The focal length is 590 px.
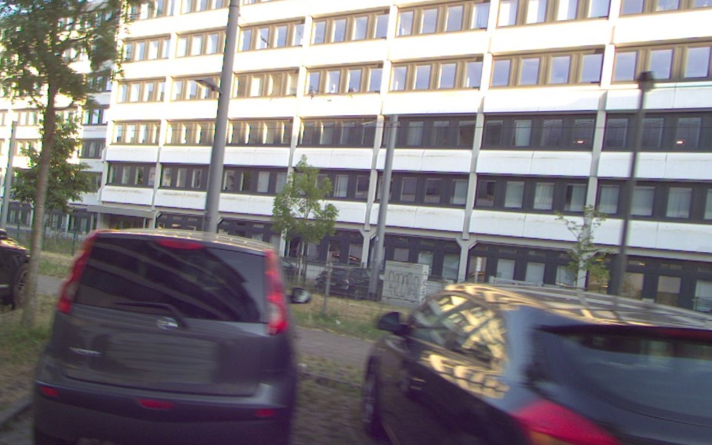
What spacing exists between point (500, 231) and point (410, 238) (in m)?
5.20

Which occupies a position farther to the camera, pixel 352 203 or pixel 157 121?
pixel 157 121

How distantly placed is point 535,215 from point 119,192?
1225 inches

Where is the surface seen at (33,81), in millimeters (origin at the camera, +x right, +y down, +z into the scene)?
(-3884, -1634, 6988)

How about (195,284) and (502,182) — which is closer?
(195,284)

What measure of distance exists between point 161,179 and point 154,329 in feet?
141

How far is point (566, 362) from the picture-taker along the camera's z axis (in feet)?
7.94

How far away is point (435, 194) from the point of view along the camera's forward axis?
38830mm

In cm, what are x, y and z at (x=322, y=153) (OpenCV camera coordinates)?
(-220, -412, 3743)

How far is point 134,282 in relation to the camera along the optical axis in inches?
144

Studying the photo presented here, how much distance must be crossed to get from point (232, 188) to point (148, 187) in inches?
326

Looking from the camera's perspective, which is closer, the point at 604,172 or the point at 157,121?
the point at 604,172

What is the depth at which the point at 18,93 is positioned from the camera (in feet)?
22.5

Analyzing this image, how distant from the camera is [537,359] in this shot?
2.54 metres

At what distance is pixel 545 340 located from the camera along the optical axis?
2.61 meters

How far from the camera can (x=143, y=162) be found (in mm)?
44719

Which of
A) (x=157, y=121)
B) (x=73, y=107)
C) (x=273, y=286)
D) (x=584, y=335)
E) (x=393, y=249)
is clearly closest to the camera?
(x=584, y=335)

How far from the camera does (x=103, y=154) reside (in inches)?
1862

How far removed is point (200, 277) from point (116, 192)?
151 ft

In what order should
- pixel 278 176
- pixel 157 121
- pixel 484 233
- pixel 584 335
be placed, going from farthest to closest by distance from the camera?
pixel 157 121 → pixel 278 176 → pixel 484 233 → pixel 584 335

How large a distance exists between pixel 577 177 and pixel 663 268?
18.8ft

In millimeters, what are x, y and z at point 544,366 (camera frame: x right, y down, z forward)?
(762, 566, 2436)

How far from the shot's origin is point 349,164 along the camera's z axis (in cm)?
3640
